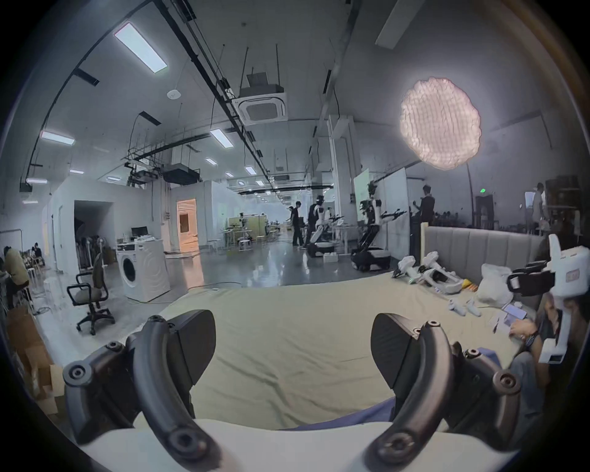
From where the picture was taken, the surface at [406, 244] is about 9.1 ft away.
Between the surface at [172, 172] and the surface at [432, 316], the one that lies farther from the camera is the surface at [172, 172].
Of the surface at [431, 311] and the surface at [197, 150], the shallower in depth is the surface at [431, 311].
